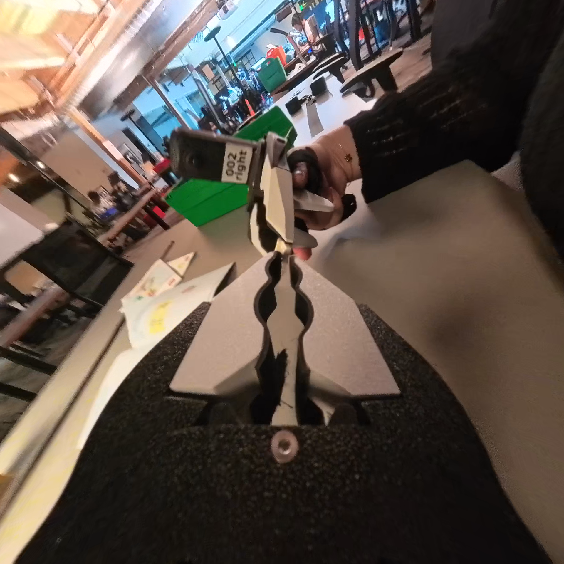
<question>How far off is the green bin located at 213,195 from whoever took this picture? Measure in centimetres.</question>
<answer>52.4 centimetres</answer>
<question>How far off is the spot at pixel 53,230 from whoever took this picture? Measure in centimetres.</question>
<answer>163.9 centimetres</answer>
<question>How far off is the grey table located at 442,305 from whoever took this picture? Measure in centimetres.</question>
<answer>16.7 centimetres</answer>
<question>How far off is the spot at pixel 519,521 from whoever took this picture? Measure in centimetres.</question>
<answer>4.3 centimetres</answer>
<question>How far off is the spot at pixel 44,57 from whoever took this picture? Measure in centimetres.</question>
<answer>427.3 centimetres</answer>
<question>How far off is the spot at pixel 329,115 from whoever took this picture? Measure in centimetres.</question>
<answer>86.7 centimetres</answer>
